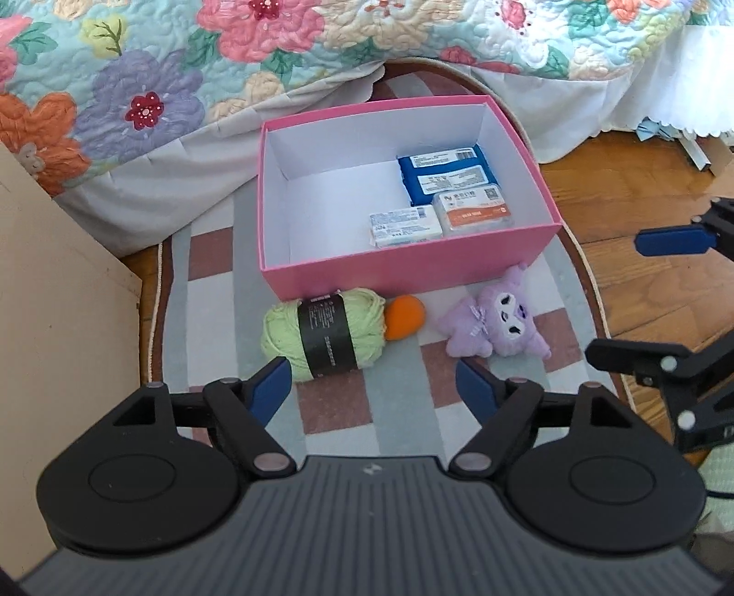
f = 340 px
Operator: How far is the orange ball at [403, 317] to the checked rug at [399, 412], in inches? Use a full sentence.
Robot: As the crow flies, the orange ball at [403, 317] to the checked rug at [399, 412] is 3.8 inches.
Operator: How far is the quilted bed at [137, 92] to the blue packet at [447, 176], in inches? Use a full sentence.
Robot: As the crow flies, the quilted bed at [137, 92] to the blue packet at [447, 176] is 15.6 inches.
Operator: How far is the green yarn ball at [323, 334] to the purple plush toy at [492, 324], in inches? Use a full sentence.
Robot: As the crow flies, the green yarn ball at [323, 334] to the purple plush toy at [492, 324] is 6.5 inches.
